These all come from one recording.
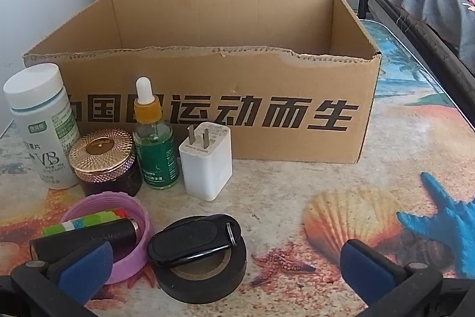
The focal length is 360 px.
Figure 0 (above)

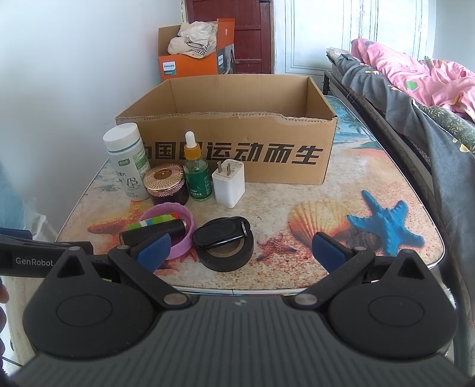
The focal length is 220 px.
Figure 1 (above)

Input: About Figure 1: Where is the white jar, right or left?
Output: Left.
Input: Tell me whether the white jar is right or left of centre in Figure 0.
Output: Left.
